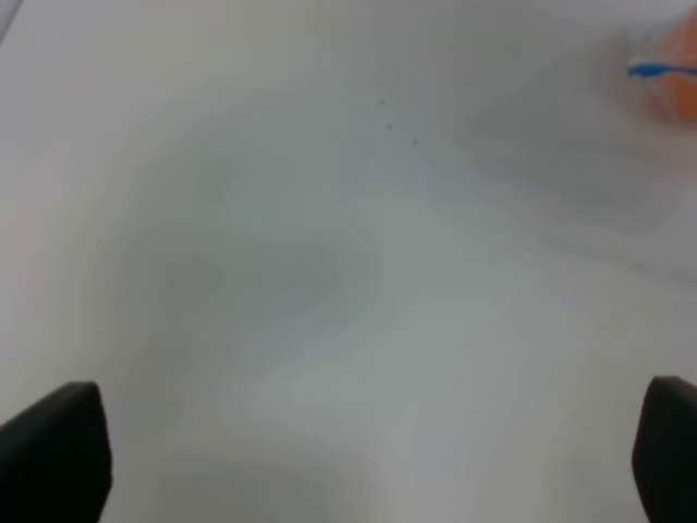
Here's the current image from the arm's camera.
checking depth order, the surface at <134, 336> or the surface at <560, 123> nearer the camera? surface at <134, 336>
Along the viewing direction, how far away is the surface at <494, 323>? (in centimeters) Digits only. 40.2
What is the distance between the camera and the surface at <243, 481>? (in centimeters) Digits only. 35.4
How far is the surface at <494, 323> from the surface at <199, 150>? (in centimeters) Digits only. 23.9
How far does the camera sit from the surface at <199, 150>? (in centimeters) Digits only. 47.6
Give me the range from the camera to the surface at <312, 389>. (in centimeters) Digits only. 38.1
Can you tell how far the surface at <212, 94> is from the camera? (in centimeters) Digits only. 50.6
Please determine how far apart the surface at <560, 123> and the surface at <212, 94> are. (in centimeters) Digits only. 26.0
